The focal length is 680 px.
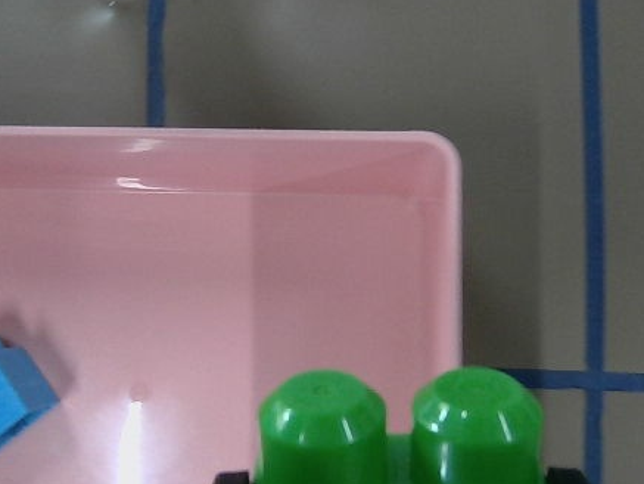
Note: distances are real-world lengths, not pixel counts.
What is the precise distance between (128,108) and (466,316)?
218 millimetres

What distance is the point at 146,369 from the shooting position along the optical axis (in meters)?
0.37

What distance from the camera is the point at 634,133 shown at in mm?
356

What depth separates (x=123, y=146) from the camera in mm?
296

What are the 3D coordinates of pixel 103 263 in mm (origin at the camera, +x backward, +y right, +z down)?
(-379, -119, 12)

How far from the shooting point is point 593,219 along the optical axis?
35.5cm

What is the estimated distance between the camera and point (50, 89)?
0.39 meters

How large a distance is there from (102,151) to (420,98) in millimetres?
168

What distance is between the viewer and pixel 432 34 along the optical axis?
0.37m

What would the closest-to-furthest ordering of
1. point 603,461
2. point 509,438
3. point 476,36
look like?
point 509,438 < point 603,461 < point 476,36

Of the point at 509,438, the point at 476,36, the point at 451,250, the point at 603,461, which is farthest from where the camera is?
the point at 476,36

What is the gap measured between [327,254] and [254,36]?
129 mm

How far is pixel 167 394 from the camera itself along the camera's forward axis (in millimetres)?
370

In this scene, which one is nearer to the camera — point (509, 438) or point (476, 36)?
point (509, 438)

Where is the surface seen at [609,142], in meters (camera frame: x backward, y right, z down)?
(-0.357, 0.153, -0.053)

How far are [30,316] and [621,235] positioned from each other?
32.2cm

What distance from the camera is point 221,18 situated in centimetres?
38.5

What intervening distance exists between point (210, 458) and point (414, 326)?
0.13 meters

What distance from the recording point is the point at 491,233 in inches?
14.17

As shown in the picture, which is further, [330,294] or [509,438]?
[330,294]

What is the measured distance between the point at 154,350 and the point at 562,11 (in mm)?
287

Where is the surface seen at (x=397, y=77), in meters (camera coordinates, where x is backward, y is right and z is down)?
(-0.372, 0.041, -0.090)
